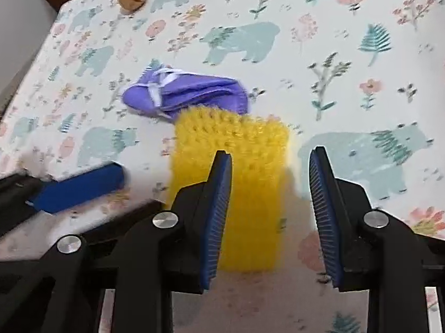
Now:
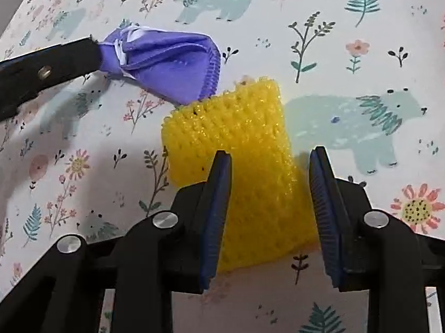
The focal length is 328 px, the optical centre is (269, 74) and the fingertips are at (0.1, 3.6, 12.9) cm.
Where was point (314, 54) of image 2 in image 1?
[332, 94]
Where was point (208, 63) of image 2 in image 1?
[238, 105]
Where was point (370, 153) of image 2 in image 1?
[382, 182]
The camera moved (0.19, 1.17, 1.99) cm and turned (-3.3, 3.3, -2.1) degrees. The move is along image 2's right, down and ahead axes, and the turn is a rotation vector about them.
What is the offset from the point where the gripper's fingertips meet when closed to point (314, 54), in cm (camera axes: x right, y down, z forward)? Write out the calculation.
In image 1: (332, 94)
Lens distortion: small
With the camera's turn undone = (332, 94) rotated by (3.3, -3.3, 2.1) degrees = (312, 77)
Shift in y = 77 - 54 = 23 px
Pixels from centre = 77 - 74 = 3 px
Depth = (focal length * move down - pixels from centre * move ahead) / shift = (328 * 1.17 - 3 * 1.99) / 23 = (383.76 - 5.97) / 23 = 377.79 / 23 = 16.4 cm
Right of the camera = (x - centre x) * depth / focal length = (314 - 269) * 16.4 / 328 = 2.2 cm
Down from the camera = (y - centre y) * depth / focal length = (54 - 74) * 16.4 / 328 = -1.0 cm
From the fingertips = (right, down, depth) - fingertips = (2.2, -1.0, 16.4) - (0.1, 3.6, 12.9) = (2.1, -4.6, 3.5) cm
Between the fingers? no
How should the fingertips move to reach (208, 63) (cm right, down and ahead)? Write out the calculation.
In image 1: (238, 105)
Lens distortion: small
With the camera's turn undone = (238, 105) rotated by (3.3, -3.3, 2.1) degrees = (218, 85)
Shift in y = 85 - 63 = 22 px
Pixels from centre = 85 - 74 = 11 px
Depth = (focal length * move down - pixels from centre * move ahead) / shift = (328 * 1.17 - 11 * 1.99) / 22 = (383.76 - 21.89) / 22 = 361.87 / 22 = 16.4 cm
Right of the camera = (x - centre x) * depth / focal length = (208 - 269) * 16.4 / 328 = -3.0 cm
Down from the camera = (y - centre y) * depth / focal length = (63 - 74) * 16.4 / 328 = -0.5 cm
From the fingertips = (right, down, depth) - fingertips = (-3.0, -0.5, 16.4) - (0.1, 3.6, 12.9) = (-3.1, -4.1, 3.5) cm
Between the fingers? no
